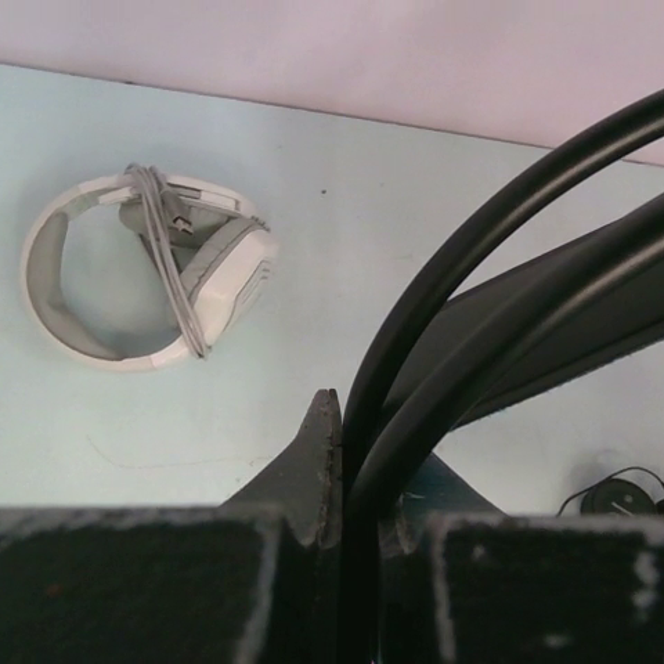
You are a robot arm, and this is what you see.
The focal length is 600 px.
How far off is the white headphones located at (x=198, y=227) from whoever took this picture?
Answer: 49.0 cm.
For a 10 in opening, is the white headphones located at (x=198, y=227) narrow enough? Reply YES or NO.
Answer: YES.
